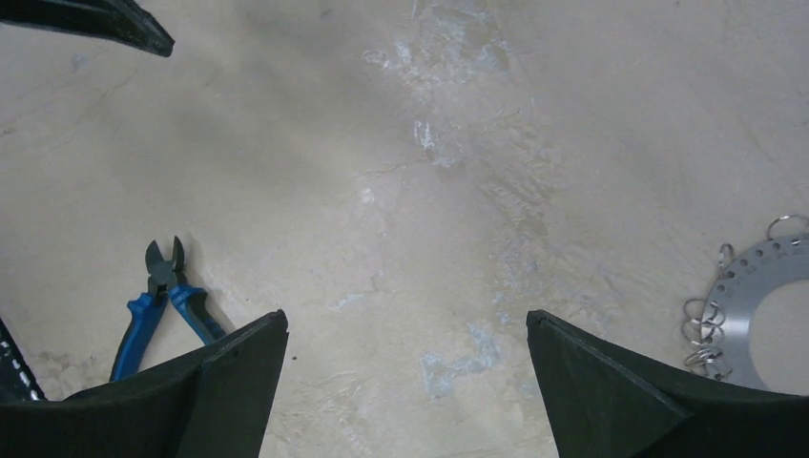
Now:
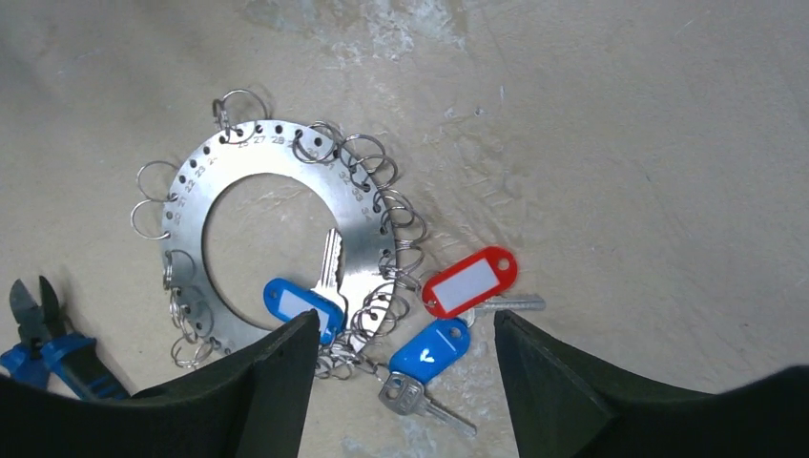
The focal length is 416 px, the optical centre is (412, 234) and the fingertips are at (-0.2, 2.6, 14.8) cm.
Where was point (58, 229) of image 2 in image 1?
[190, 204]
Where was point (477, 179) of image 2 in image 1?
[521, 152]
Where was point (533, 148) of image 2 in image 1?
[555, 131]
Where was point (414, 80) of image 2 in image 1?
[476, 95]
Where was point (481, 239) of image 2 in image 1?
[526, 190]
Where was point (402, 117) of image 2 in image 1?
[469, 116]
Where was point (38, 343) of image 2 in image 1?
[163, 289]
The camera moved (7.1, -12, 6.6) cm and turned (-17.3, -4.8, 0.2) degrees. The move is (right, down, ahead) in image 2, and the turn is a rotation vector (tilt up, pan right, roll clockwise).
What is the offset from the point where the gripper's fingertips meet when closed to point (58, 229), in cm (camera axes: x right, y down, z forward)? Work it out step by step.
Match in image 1: (190, 204)
Lens distortion: small
Without the rotation = (190, 204) rotated by (17.3, 4.8, -0.2) degrees = (219, 76)
Parallax in x = 219 - 58 = 161 px
Pixels from centre = 219 - 412 = -193 px
Depth = (focal length × move right - pixels from centre × move ahead) / parallax = (416 × 7.1 - (-193) × 6.6) / 161 = (2953.6 - (-1273.8)) / 161 = 4227.4 / 161 = 26.3 cm
Right of the camera ≈ -22.7 cm
Down from the camera ≈ -0.3 cm
From the fingertips = (right, down, depth) - fingertips = (-22.7, -0.3, 26.3) - (-0.2, 2.6, 14.8) = (-22.5, -2.9, 11.5) cm
Would the fingertips close on that exact spot? no
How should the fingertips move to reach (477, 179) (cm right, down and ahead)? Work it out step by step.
Match in image 1: (521, 152)
Lens distortion: small
Without the rotation = (521, 152) rotated by (17.3, 4.8, -0.2) degrees = (574, 3)
Parallax in y = 3 - 179 = -176 px
Pixels from centre = 3 - 234 = -231 px
Depth = (focal length × move down - pixels from centre × move ahead) / parallax = (416 × (-12) - (-231) × 6.6) / (-176) = (-4992 - (-1524.6)) / (-176) = -3467.4 / (-176) = 19.7 cm
Right of the camera = (x - centre x) × depth / focal length = (477 - 412) × 19.7 / 416 = 3.1 cm
Down from the camera = (y - centre y) × depth / focal length = (179 - 234) × 19.7 / 416 = -2.6 cm
From the fingertips = (right, down, depth) - fingertips = (3.1, -2.6, 19.7) - (-0.2, 2.6, 14.8) = (3.3, -5.2, 4.9) cm
Would the fingertips close on that exact spot? no
